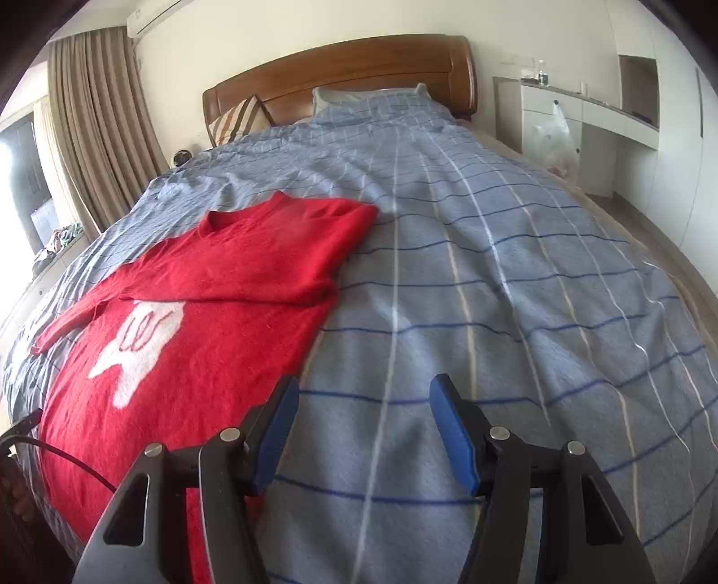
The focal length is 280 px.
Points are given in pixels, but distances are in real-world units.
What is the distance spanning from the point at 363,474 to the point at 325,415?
3.7 cm

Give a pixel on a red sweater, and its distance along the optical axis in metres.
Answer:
[192,315], 0.208 metres

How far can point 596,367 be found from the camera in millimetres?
117

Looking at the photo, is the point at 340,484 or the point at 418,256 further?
the point at 418,256

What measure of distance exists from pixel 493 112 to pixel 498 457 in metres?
1.975

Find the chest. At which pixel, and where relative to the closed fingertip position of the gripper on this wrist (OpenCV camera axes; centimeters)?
[251, 274], offset (-10.1, -6.7, 10.3)

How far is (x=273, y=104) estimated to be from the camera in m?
1.323

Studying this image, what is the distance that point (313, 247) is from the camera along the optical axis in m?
0.247

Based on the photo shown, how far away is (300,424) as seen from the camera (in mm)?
132

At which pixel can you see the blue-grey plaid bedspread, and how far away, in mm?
(493, 291), 188 mm

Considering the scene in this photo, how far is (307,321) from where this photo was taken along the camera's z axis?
0.180 metres

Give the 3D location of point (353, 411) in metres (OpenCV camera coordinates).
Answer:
(-0.004, 0.052, 0.134)

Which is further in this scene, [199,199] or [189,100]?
[189,100]

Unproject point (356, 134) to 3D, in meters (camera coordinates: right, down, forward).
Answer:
(-0.022, -0.593, 0.813)

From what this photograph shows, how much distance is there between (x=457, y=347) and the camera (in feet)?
0.500

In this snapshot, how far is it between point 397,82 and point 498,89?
64.0cm

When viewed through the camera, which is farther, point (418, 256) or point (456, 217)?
point (456, 217)

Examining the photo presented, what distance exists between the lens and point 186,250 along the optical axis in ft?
1.078

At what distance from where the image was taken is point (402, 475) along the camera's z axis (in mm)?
106

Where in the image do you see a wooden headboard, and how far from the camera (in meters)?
[341,75], 1.181 meters

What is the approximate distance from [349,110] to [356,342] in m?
1.360
